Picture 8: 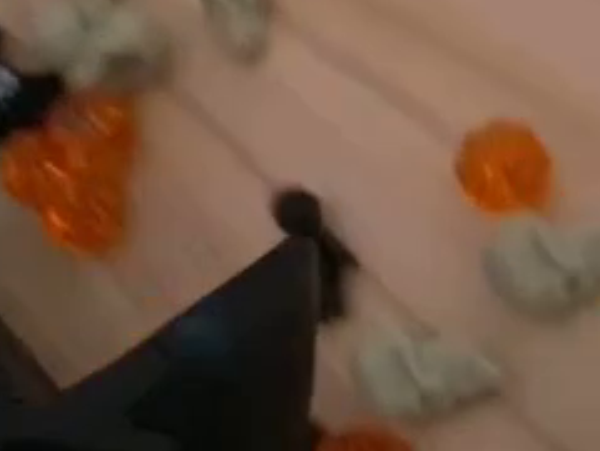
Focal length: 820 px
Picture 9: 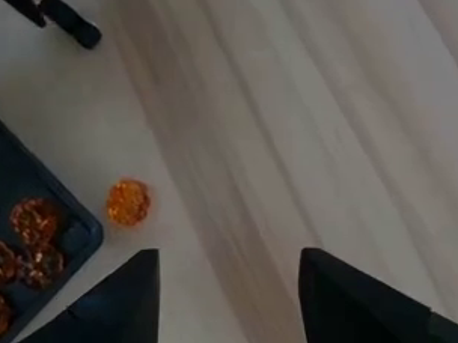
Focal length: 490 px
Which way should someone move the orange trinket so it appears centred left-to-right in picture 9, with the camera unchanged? right
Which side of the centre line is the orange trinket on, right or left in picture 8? right
